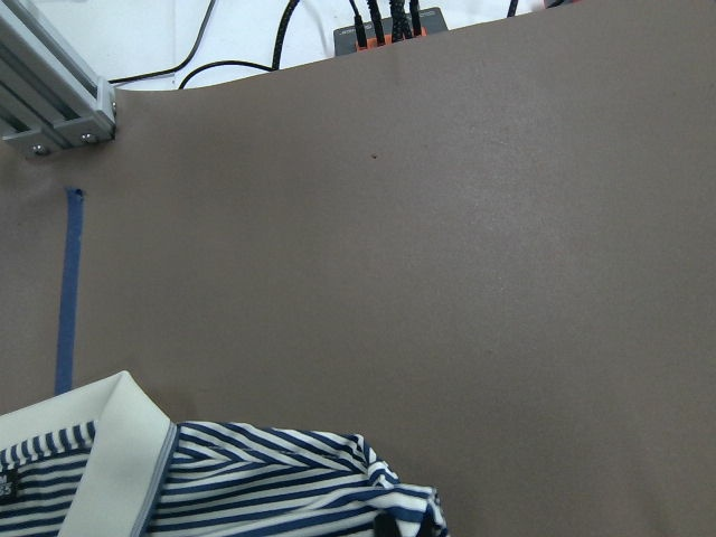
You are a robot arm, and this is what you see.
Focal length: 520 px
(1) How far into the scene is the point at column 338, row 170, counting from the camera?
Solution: Around 0.301 meters.
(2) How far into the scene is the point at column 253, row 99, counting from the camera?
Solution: Around 0.328 meters.
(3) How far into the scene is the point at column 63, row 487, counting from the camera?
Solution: Around 0.256 meters.
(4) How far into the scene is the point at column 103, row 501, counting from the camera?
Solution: Around 0.249 meters.
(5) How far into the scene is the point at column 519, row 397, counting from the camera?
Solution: Around 0.244 meters.
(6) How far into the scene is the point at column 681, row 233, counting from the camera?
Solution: Around 0.261 meters.
